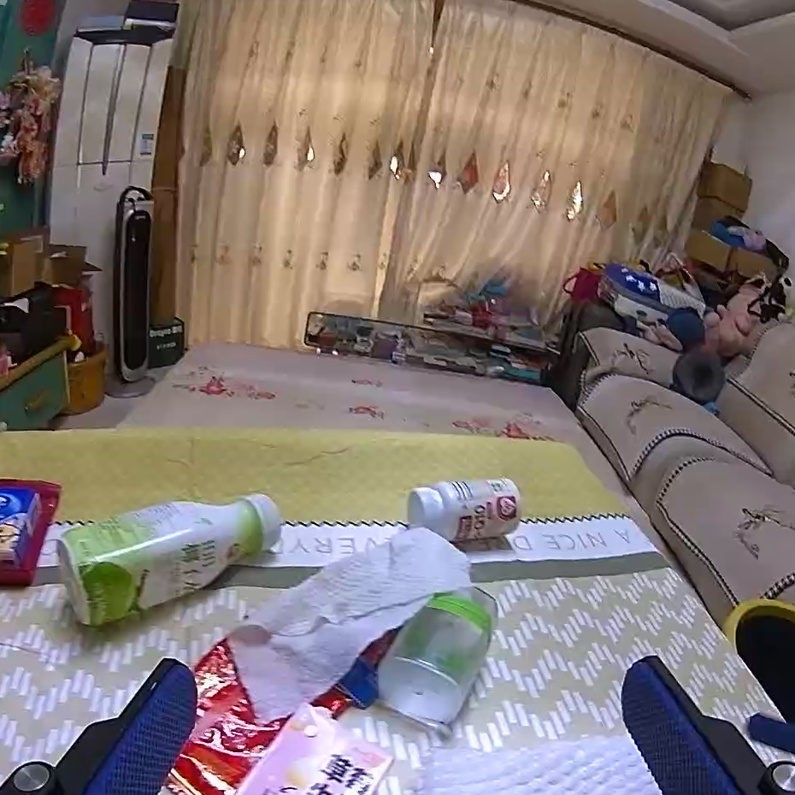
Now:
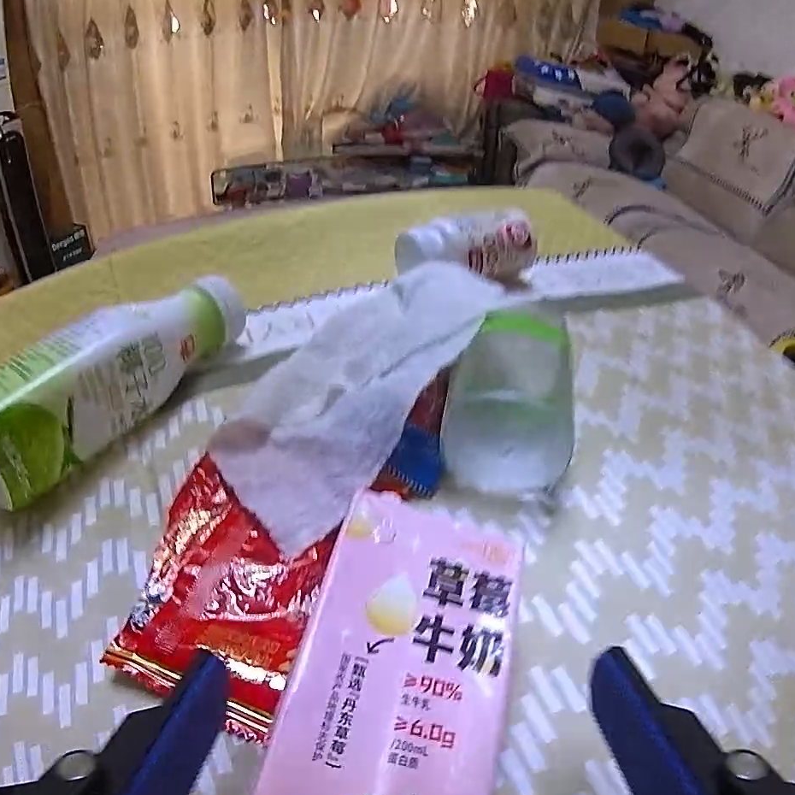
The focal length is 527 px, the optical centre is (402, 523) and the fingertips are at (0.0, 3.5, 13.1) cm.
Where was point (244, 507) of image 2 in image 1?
[241, 683]
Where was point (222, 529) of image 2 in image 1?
[224, 692]
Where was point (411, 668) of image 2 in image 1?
out of view
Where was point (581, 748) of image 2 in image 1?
out of view
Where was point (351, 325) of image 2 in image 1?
[349, 570]
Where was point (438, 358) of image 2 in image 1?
[392, 618]
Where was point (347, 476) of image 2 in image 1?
[311, 683]
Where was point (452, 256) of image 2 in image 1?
[446, 520]
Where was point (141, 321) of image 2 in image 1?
[204, 526]
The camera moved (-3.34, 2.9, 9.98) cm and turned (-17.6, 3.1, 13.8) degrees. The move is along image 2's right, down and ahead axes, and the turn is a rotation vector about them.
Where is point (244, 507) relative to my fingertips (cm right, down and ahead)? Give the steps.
Match in image 1: (241, 683)
Lens distortion: too large to triangulate
Depth by eye ~ 18.2 cm
Right of the camera ~ -5.6 cm
Down from the camera ~ -0.6 cm
From the fingertips = (right, down, depth) - fingertips = (-5.6, -0.6, 18.2) - (0.0, 3.5, 13.1) = (-5.6, -4.1, 5.1) cm
Between the fingers? no
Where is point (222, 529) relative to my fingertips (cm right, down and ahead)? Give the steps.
Match in image 1: (224, 692)
Lens distortion: too large to triangulate
Depth by eye ~ 17.7 cm
Right of the camera ~ -6.3 cm
Down from the camera ~ 0.2 cm
From the fingertips = (right, down, depth) - fingertips = (-6.3, 0.2, 17.7) - (0.0, 3.5, 13.1) = (-6.3, -3.3, 4.6) cm
Between the fingers? no
